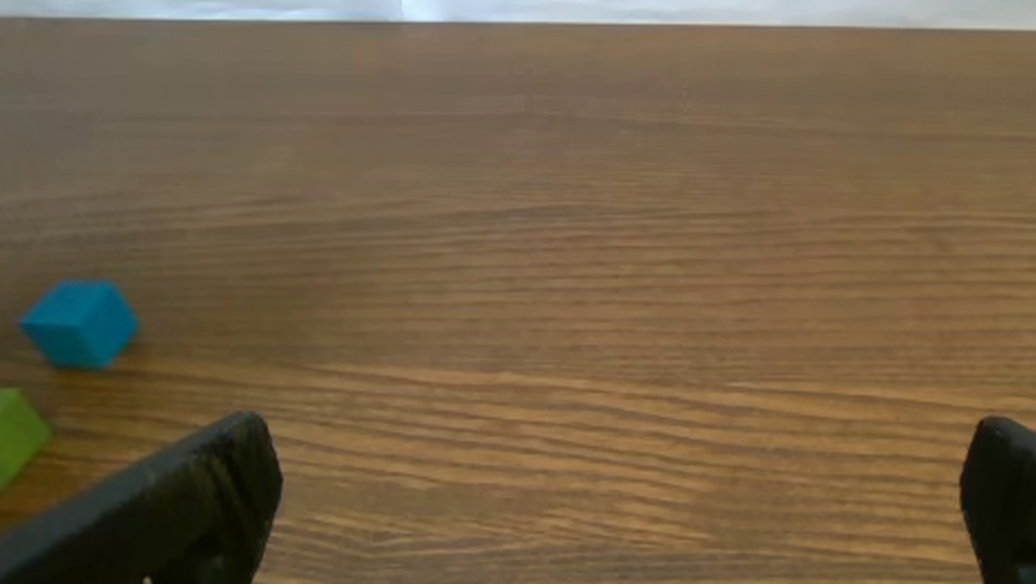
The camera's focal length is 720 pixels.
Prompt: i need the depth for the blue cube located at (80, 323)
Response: 0.299 m

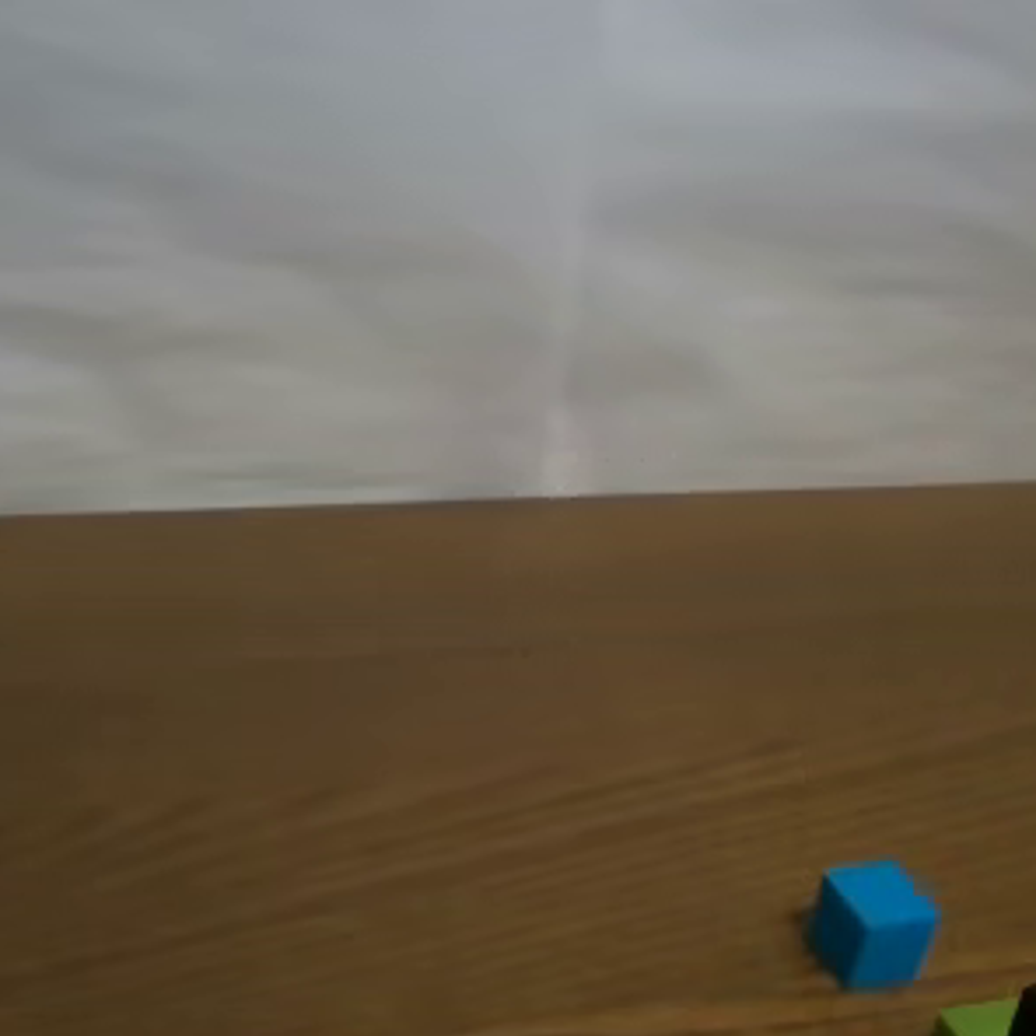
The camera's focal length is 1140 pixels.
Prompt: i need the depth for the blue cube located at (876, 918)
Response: 0.340 m

